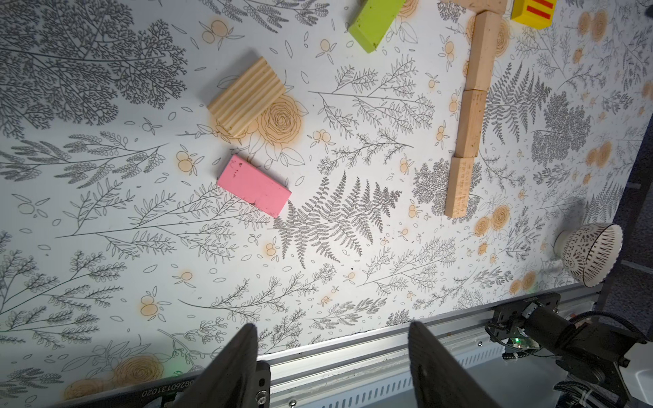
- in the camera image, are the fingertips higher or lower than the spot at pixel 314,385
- higher
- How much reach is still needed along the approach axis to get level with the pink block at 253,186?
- 0.13m
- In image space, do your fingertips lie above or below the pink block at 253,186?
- below
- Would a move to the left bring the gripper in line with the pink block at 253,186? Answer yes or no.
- yes
